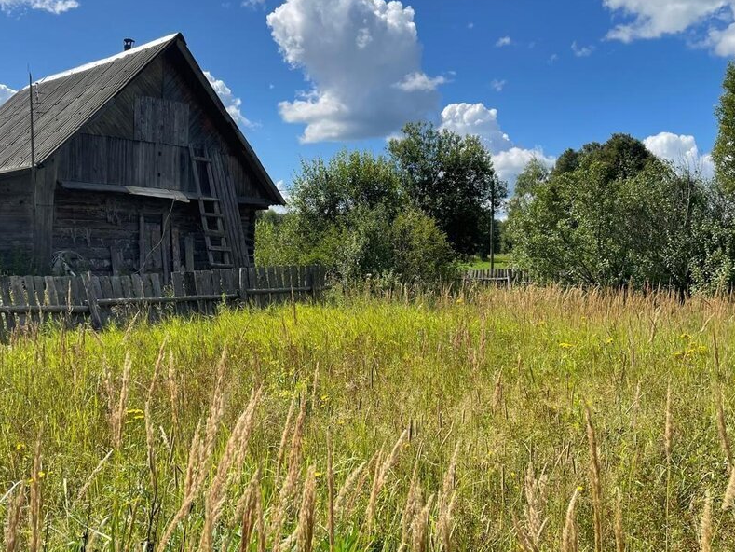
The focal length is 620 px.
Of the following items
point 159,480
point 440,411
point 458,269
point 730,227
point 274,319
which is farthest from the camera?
point 458,269

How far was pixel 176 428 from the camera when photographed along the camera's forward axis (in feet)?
7.58

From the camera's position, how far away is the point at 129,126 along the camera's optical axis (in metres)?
15.3

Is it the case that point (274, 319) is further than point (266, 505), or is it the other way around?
point (274, 319)

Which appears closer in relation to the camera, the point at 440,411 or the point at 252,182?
the point at 440,411

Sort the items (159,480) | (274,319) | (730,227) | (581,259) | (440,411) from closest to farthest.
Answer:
1. (159,480)
2. (440,411)
3. (274,319)
4. (730,227)
5. (581,259)

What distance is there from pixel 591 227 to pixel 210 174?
34.0ft

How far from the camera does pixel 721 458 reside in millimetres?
3054

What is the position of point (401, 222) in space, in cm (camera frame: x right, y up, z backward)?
(115, 187, -2152)

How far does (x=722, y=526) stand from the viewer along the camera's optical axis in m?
2.60

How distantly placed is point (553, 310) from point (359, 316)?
8.95 feet

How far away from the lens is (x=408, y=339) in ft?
21.1

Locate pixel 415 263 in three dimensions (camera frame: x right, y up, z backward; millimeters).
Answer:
(1563, 423, -20628)

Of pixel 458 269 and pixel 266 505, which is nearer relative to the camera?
pixel 266 505

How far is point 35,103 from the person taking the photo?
60.7 ft

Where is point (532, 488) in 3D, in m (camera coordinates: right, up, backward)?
(0.29, -0.38, -1.13)

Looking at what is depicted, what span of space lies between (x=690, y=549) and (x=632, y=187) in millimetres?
15199

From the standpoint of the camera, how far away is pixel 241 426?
1.13 metres

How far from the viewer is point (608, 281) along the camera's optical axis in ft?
53.4

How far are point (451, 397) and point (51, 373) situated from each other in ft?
8.73

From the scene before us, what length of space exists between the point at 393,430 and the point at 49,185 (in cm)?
1297

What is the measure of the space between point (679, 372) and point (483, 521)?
316 cm

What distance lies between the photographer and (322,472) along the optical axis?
8.36 ft
